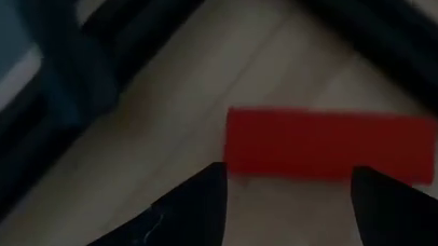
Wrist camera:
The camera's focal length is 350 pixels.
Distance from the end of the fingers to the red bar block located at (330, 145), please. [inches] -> Around 0.9 in
